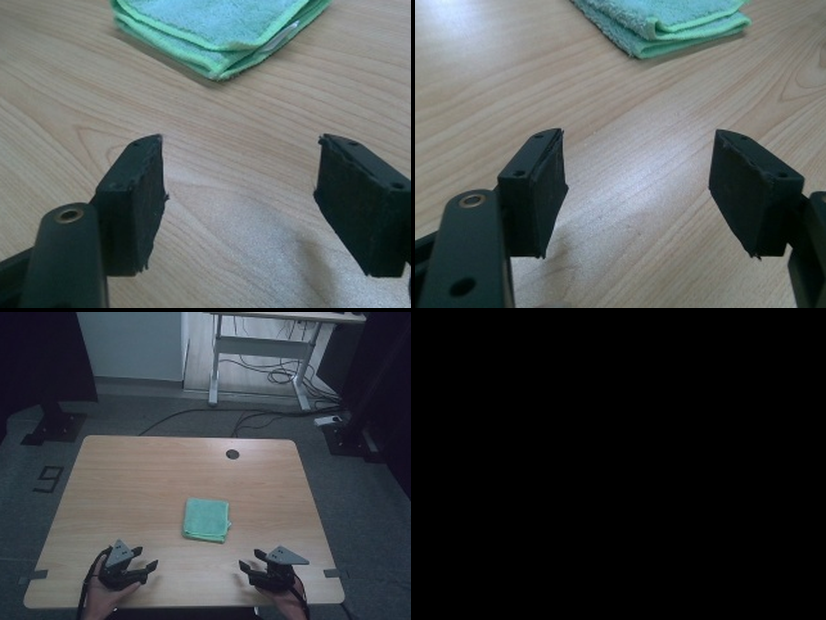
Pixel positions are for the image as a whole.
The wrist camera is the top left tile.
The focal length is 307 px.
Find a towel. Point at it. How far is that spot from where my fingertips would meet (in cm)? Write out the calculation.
Where the fingertips would meet: at (239, 156), depth ≈ 11.2 cm
Towel: at (227, 13), depth ≈ 20.5 cm
Ahead = object depth − fingertip depth = 20.5 − 11.2 = 9.3 cm
Right of the fingertips ≈ 0.0 cm
Down from the fingertips ≈ -9.1 cm
Distance = √(ahead² + right² + down²) = √(9.3² + 0.0² + (-9.1)²) = 13.0 cm
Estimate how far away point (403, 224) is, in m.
0.068
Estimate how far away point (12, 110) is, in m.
0.194
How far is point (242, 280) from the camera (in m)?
0.114
